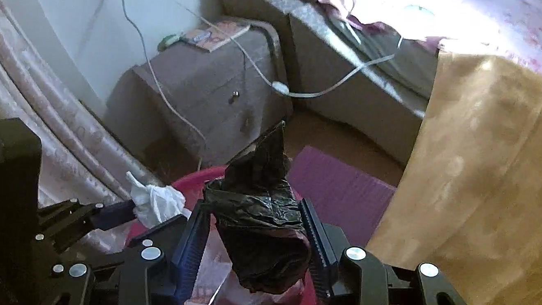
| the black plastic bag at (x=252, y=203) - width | 3.5 centimetres. |
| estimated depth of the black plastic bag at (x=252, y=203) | 10.2 centimetres. |
